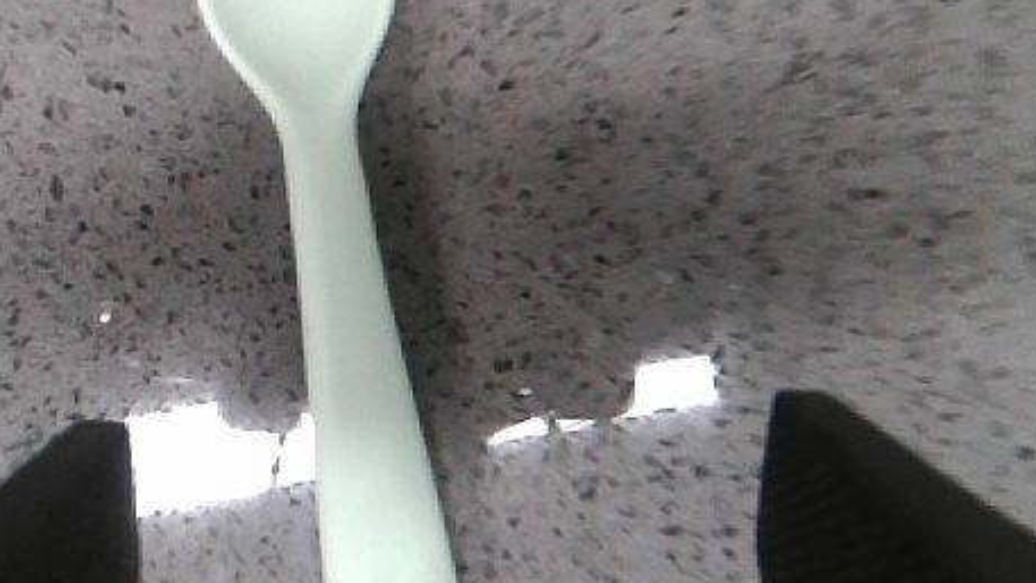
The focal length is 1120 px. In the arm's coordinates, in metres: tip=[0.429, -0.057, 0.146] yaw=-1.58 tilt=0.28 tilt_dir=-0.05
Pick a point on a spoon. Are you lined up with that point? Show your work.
Spoon: pixel (338, 268)
Spot straight below the gripper: (426, 321)
Offset right in the picture ≈ -0.015 m
Offset up in the picture ≈ 0.011 m
Picture right, in the arm's axes = (cos(yaw), sin(yaw)) = (cos(-1.58), sin(-1.58)) = (-0.009, -1.000)
Picture up, in the arm's axes = (-sin(yaw), cos(yaw)) = (1.000, -0.009)
Move = offset right × picture right + offset up × picture up = -0.015 × (-0.009, -1.000) + 0.011 × (1.000, -0.009) = (0.011, 0.015) m
New position = tip + move = (0.429, -0.057) + (0.011, 0.015) = (0.440, -0.042) m
Distance to move = √(0.011² + 0.015²) = 0.019 m
Lined up (within 0.02 m)? 0.019 < 0.02, so yes
